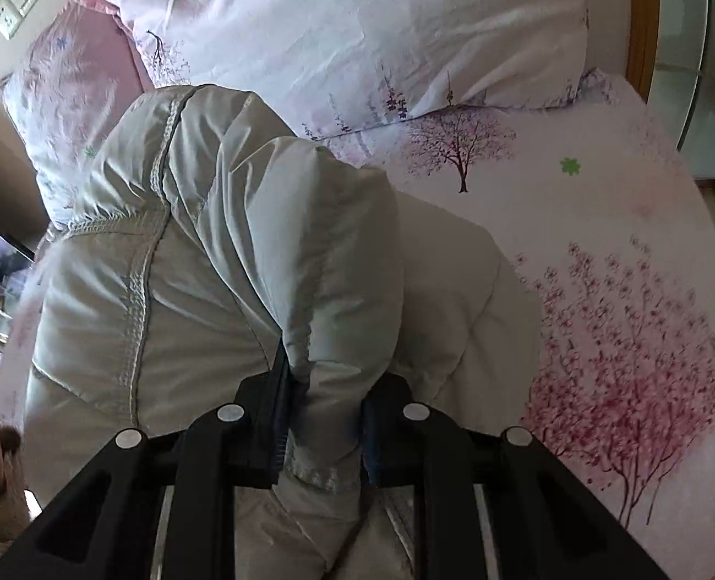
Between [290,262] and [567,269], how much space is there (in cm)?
21.9

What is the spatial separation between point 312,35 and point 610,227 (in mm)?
298

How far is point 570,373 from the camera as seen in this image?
0.190 meters

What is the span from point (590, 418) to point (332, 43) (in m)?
0.348

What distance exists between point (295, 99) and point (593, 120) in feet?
1.041

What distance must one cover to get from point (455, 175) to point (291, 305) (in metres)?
0.248

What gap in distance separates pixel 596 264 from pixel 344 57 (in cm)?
26.9

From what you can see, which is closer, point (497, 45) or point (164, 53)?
point (497, 45)

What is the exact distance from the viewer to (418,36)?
0.728ft

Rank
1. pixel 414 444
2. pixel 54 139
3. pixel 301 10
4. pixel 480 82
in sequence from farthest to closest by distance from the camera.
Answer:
pixel 54 139
pixel 480 82
pixel 301 10
pixel 414 444

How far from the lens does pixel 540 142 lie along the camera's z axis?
274 mm

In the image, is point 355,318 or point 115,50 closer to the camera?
point 355,318

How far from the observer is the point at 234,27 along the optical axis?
237 mm

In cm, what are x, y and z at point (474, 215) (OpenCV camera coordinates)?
(9.7, -5.9, 26.5)

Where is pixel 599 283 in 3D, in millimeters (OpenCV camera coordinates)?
(180, -1, 207)

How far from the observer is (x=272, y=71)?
27.0cm

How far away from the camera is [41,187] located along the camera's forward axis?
1.444 feet

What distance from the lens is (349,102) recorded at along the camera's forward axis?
0.959 ft

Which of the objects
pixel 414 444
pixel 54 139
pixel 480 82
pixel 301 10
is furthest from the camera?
pixel 54 139

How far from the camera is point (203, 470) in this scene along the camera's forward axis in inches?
2.20

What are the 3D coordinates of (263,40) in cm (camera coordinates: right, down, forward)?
(-8.2, -23.0, 24.4)

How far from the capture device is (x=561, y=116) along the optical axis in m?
0.278

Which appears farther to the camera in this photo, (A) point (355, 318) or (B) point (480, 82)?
(B) point (480, 82)
